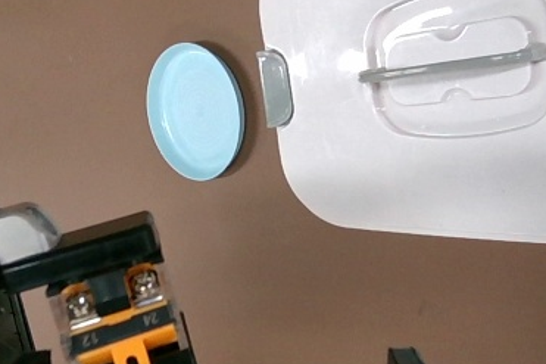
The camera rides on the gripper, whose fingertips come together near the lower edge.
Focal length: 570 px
In 3D, how far are the fingertips from the switch at pixel (131,348)? Roughly is fine. Write numbers in words.
=> fifty-nine millimetres
